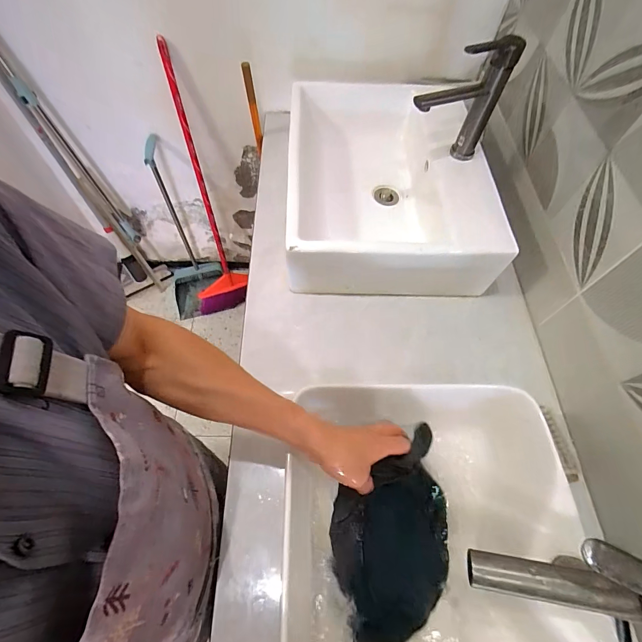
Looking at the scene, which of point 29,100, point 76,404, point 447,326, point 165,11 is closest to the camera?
point 76,404

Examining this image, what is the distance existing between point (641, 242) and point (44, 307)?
0.717m

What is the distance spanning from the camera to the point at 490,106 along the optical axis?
0.679 m

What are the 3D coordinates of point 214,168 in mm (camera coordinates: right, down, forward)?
(-378, -538, 1235)

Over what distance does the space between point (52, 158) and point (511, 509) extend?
4.754 ft

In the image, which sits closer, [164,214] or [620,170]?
[620,170]

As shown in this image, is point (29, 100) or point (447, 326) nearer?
point (447, 326)

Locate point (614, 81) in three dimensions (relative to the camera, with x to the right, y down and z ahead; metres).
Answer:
(0.455, -0.372, 0.569)

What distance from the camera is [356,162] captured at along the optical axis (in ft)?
3.352

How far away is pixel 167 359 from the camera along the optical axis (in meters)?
0.376

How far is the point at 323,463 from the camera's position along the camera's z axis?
0.431m

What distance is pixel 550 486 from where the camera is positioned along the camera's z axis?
47.0 cm

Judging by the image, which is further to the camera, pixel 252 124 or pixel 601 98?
pixel 252 124

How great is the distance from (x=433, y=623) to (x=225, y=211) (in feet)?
4.450

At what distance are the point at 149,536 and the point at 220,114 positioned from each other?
110.4 centimetres

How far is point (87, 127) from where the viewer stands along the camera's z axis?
1078 millimetres

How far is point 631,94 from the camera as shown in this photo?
21.45 inches

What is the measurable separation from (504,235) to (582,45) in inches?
15.07

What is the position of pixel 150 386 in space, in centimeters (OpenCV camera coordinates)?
(-19.1, 7.4, 38.6)

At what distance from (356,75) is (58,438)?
1098mm

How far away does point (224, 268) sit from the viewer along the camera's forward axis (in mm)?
1495

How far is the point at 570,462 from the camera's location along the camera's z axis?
0.582 meters

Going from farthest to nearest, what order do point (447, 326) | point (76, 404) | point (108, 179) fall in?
1. point (108, 179)
2. point (447, 326)
3. point (76, 404)
